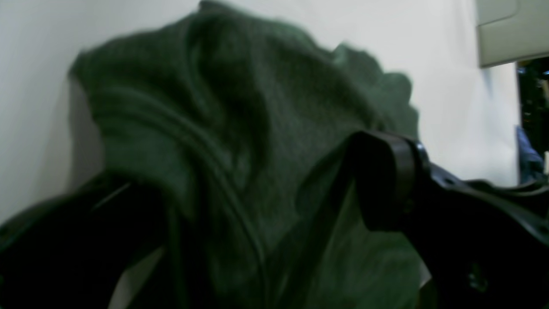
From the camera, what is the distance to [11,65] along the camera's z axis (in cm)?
7.8

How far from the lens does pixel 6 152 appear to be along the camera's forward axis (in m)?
0.076

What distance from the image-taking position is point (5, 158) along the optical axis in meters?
0.075

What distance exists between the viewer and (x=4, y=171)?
0.246 ft

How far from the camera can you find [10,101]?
3.04 inches

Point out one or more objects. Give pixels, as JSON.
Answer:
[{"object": "t-shirt", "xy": [237, 129]}]
